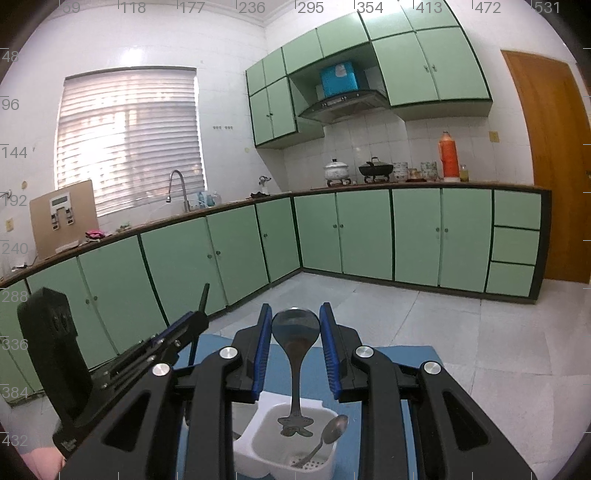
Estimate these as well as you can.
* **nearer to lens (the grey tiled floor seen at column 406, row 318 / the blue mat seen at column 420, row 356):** The blue mat.
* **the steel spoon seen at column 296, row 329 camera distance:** 11 cm.
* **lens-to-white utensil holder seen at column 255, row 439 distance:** 15 cm.
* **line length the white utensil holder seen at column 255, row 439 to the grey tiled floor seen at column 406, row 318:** 133 cm.
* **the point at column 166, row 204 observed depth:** 168 cm.
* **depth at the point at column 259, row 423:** 16 cm.
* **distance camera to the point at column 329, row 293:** 174 cm.
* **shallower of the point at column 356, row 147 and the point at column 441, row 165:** The point at column 441, row 165.
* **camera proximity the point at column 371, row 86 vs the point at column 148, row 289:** The point at column 148, row 289.
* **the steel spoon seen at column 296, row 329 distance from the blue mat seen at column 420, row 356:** 37 cm.
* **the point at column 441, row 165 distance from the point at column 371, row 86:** 110 cm.
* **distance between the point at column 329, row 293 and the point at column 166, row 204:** 154 cm.
